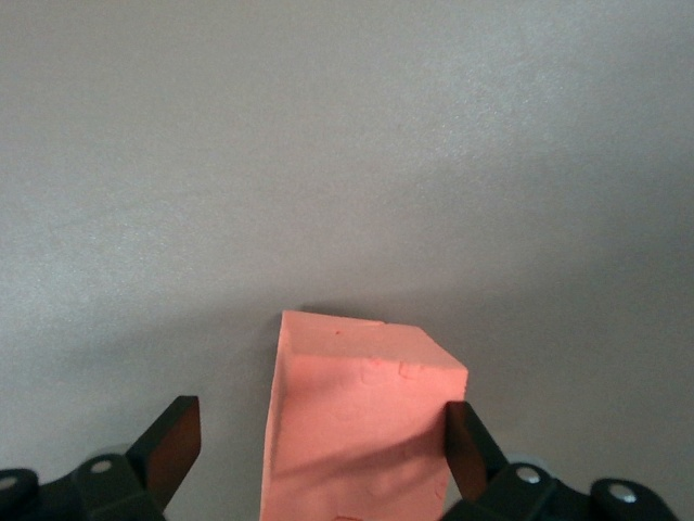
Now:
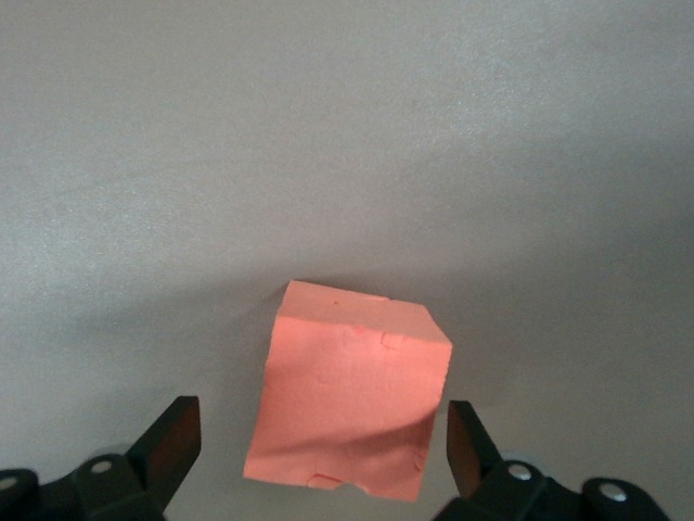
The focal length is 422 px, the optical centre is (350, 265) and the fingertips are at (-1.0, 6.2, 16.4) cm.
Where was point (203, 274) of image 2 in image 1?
[196, 302]
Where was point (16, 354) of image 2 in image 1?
[10, 389]
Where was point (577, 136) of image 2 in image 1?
[561, 153]
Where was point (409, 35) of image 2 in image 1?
[391, 62]
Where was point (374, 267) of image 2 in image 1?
[366, 290]
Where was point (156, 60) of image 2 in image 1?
[146, 95]
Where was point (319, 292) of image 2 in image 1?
[317, 321]
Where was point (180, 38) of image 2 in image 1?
[169, 74]
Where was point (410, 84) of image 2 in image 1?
[394, 109]
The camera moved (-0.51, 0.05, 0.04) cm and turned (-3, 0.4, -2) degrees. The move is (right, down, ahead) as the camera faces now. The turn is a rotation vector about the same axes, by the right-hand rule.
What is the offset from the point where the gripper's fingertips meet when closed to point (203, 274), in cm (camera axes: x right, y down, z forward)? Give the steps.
In image 1: (196, 302)
Lens distortion: small
Without the rotation = (196, 302) rotated by (3, -0.4, 2) degrees = (192, 274)
Disparity in x = 192 − 203 = -11 px
Pixels from centre = 192 − 350 = -158 px
Depth = (focal length × move right − pixels from centre × move ahead) / disparity = (422 × (-0.51) − (-158) × 0.04) / (-11) = (-215.22 − (-6.32)) / (-11) = -208.9 / (-11) = 19.0 cm
Right of the camera = (x − centre x) × depth / focal length = (203 − 350) × 19.0 / 422 = -6.6 cm
Down from the camera = (y − centre y) × depth / focal length = (274 − 265) × 19.0 / 422 = 0.4 cm
From the fingertips = (right, down, depth) − fingertips = (-6.6, 0.4, 19.0) − (-1.0, 6.2, 16.4) = (-5.6, -5.8, 2.6) cm
Is that point where the fingertips would close? no
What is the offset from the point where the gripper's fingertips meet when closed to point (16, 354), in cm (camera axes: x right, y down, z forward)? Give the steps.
In image 1: (10, 389)
Lens distortion: small
Without the rotation = (10, 389) rotated by (3, -0.4, 2) degrees = (6, 354)
Disparity in x = 6 − 16 = -10 px
Pixels from centre = 6 − 350 = -344 px
Depth = (focal length × move right − pixels from centre × move ahead) / disparity = (422 × (-0.51) − (-344) × 0.04) / (-10) = (-215.22 − (-13.76)) / (-10) = -201.46 / (-10) = 20.1 cm
Right of the camera ≈ -16.1 cm
Down from the camera ≈ 4.3 cm
From the fingertips = (right, down, depth) − fingertips = (-16.1, 4.3, 20.1) − (-1.0, 6.2, 16.4) = (-15.1, -1.9, 3.7) cm
Is that point where the fingertips would close? no
